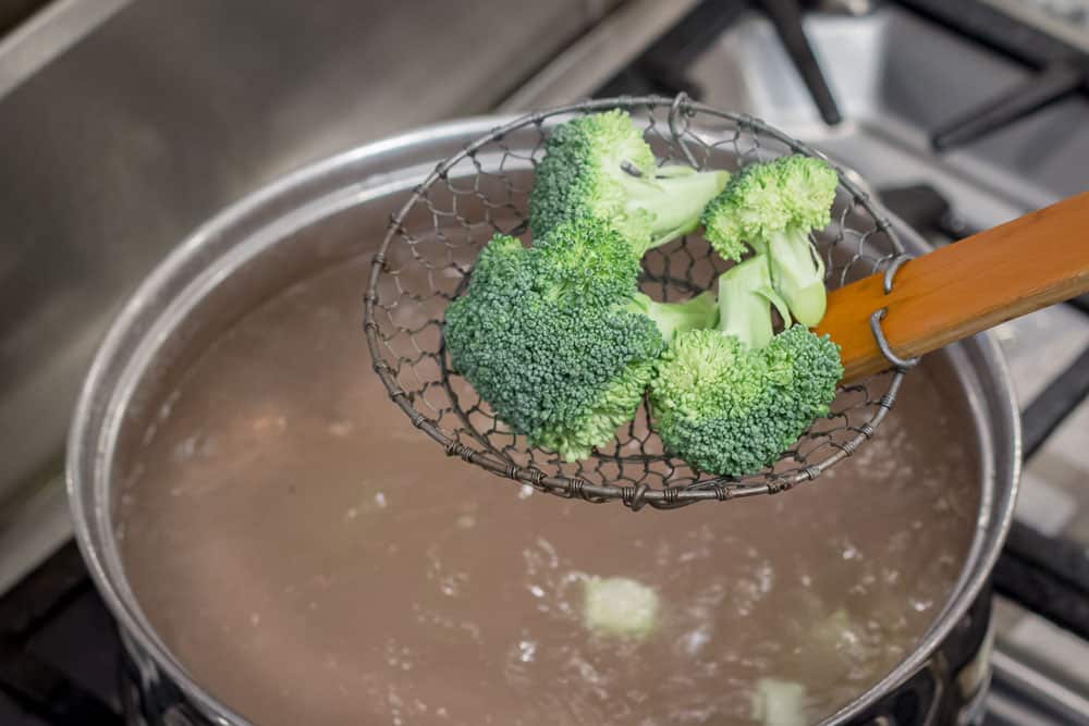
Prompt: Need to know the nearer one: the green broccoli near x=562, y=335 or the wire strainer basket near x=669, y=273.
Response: green broccoli

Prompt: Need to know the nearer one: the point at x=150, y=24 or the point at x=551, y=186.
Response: point at x=551, y=186

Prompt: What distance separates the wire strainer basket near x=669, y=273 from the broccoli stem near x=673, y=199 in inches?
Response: 3.0

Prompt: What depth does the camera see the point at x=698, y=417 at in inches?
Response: 19.4

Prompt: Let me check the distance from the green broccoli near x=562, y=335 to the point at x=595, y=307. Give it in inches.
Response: 0.4

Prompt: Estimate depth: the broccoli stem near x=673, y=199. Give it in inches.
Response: 21.0

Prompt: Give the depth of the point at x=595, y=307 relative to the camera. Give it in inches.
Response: 19.4

